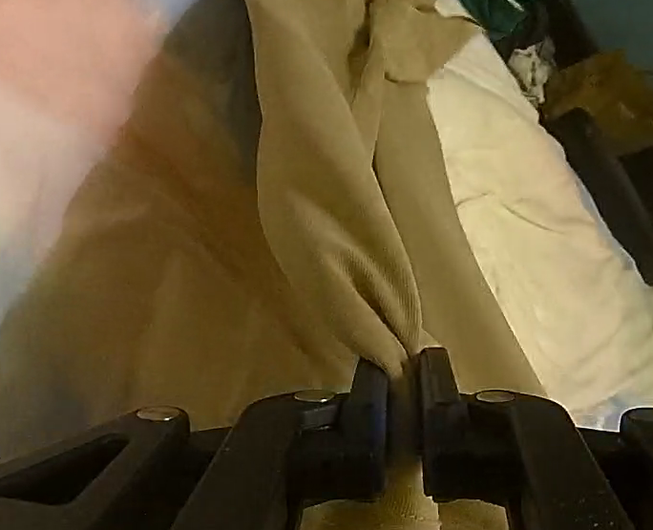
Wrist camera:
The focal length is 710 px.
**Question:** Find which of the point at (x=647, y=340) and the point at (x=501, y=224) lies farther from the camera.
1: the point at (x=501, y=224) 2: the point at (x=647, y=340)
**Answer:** 2

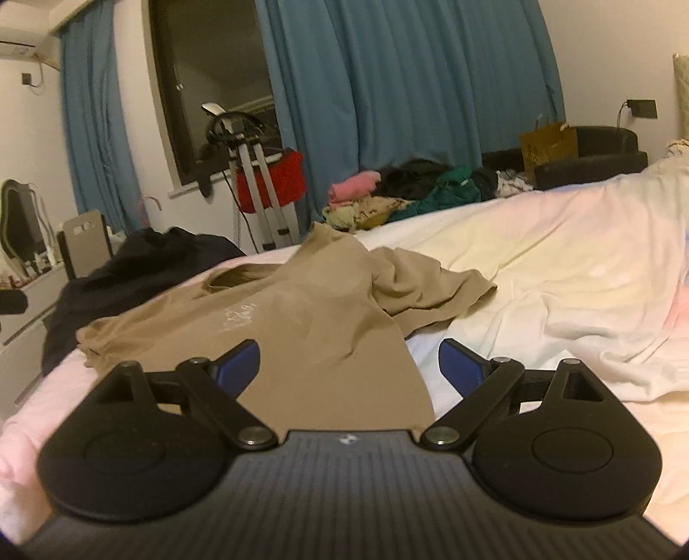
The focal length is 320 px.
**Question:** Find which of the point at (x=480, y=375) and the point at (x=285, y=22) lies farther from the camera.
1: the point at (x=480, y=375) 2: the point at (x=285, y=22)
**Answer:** 2

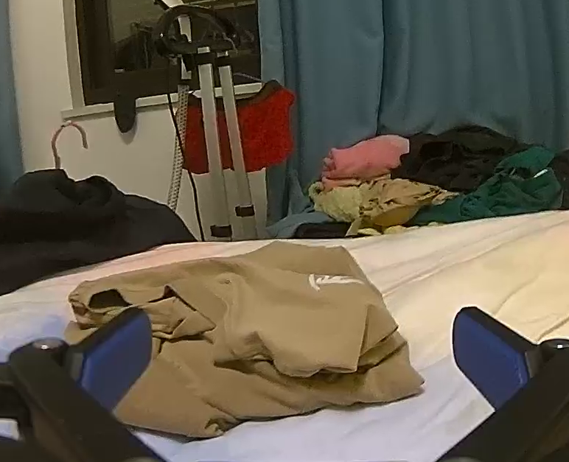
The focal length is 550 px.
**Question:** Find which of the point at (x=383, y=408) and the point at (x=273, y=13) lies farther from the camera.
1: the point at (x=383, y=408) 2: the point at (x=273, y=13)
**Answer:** 2

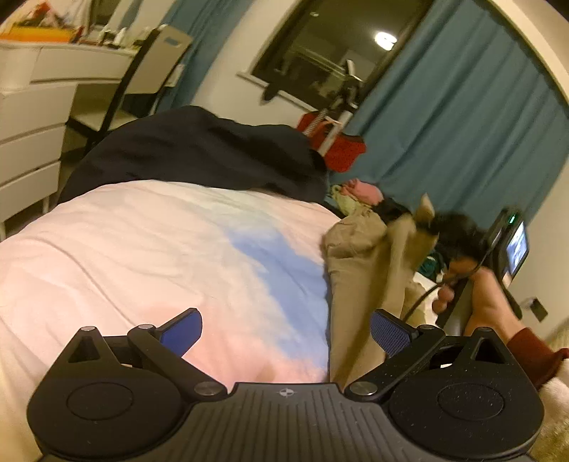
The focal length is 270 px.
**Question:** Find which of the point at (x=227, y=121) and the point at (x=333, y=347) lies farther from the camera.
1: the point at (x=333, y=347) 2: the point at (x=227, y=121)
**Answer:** 2

